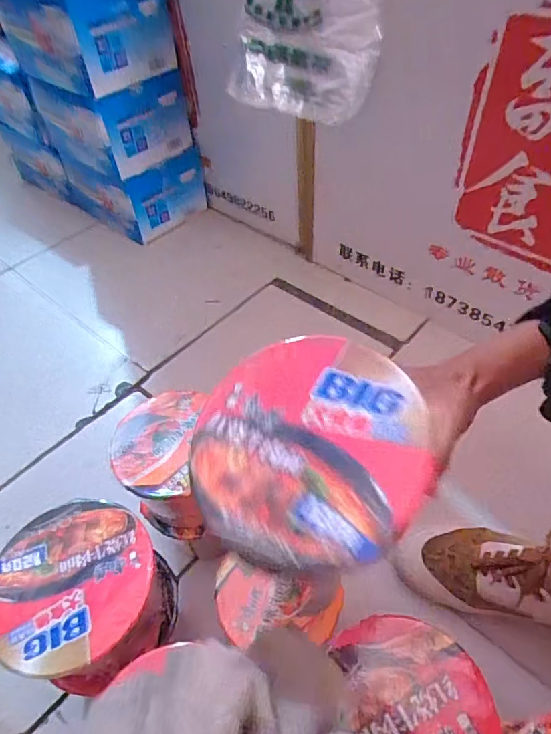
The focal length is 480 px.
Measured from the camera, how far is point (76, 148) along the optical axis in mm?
1012

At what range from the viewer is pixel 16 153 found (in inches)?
49.39

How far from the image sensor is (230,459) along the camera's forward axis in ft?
0.966

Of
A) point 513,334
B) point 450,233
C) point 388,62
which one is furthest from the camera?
point 450,233

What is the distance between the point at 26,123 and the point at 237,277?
643 mm

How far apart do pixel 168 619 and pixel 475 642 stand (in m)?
0.355

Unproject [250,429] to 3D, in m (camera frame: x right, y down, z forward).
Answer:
(-0.016, 0.039, 0.302)

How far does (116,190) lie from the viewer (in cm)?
103.4

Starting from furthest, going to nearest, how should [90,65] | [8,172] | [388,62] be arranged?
[8,172], [90,65], [388,62]

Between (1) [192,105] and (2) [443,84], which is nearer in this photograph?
(2) [443,84]

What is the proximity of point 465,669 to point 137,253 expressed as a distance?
3.318 ft

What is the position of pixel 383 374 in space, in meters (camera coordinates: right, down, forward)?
(0.065, 0.005, 0.291)

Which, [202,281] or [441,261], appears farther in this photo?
[202,281]

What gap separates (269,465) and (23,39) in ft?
3.375

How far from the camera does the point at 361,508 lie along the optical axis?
25.7 centimetres

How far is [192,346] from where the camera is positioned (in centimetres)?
89.3

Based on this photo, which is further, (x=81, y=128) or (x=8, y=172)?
(x=8, y=172)

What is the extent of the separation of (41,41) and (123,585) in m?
0.953

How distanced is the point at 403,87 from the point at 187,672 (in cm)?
75.4

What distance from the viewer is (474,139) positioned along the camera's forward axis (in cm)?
66.8

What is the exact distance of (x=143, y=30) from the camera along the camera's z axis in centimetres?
85.9

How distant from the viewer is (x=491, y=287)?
777 millimetres

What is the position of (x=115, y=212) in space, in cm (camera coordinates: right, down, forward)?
(-36.3, -35.1, 109.8)
